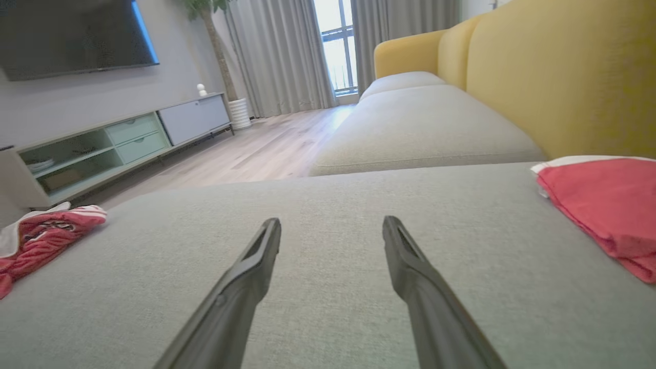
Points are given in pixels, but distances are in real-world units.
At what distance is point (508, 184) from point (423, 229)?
158 millimetres

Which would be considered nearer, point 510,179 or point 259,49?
point 510,179

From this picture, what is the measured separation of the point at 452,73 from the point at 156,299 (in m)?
1.932

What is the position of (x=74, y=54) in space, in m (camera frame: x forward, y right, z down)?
(1.743, -1.869, -1.112)

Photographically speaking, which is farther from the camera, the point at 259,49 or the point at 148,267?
the point at 259,49

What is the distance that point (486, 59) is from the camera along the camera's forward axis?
1.009 meters

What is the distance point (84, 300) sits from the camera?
10.94 inches

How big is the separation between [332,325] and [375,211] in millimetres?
157

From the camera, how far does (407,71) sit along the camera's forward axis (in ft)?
8.082

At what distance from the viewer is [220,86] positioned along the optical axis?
3341mm

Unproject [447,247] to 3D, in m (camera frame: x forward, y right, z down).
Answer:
(0.241, 0.114, 0.040)

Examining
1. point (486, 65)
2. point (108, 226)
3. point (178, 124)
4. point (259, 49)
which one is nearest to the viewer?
point (108, 226)

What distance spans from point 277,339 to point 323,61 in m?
3.847

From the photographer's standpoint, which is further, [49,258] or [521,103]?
[521,103]

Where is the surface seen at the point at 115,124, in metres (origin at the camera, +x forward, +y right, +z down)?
(1.800, -1.560, -0.592)

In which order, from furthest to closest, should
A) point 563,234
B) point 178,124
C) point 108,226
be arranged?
point 178,124 → point 108,226 → point 563,234

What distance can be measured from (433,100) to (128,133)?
2.156 m

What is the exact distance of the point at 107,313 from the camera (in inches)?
9.99

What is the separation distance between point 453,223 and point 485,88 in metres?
1.036

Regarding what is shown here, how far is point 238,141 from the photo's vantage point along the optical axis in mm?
2741

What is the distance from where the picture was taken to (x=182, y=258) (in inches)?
11.98

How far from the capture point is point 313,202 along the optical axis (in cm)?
36.6

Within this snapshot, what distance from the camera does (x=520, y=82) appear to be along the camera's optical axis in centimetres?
69.4
